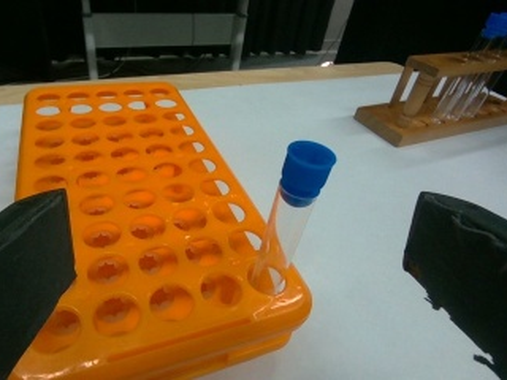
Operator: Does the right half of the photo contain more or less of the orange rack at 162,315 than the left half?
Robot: less
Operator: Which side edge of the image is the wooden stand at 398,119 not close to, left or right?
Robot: left
